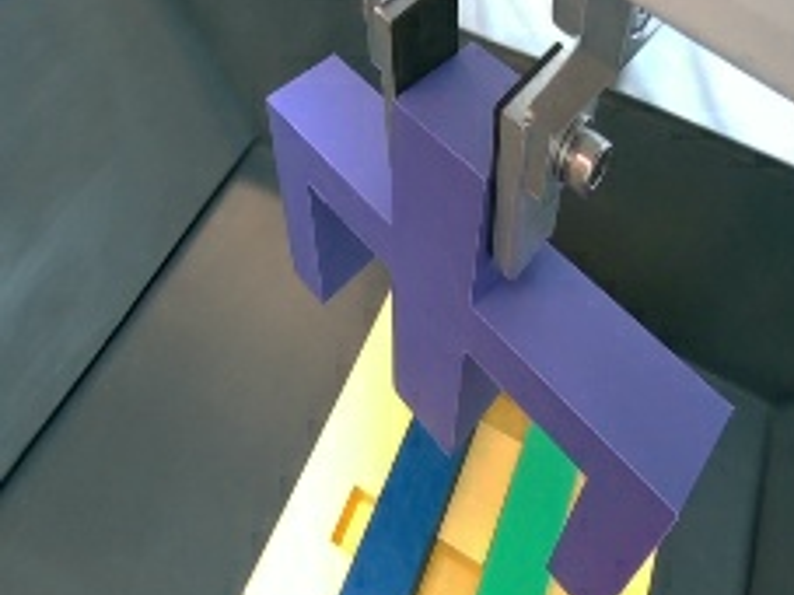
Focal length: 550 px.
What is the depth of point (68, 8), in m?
0.481
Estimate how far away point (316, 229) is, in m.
0.201
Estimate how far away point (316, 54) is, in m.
0.496
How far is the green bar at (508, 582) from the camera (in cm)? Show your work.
True span: about 3.4 cm
Endpoints: (485, 576), (542, 591)
Apparent span = sqrt((542 - 485)^2 + (591 - 576)^2) = 59 px
Distance from the camera = focal length * true span / apparent span = 550 * 3.4 / 59 = 31.7 cm
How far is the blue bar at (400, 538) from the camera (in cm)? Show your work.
True span: about 3.7 cm
Endpoints: (368, 527), (427, 548)
Apparent span = sqrt((427 - 368)^2 + (548 - 527)^2) = 63 px
Distance from the camera = focal length * true span / apparent span = 550 * 3.7 / 63 = 32.3 cm
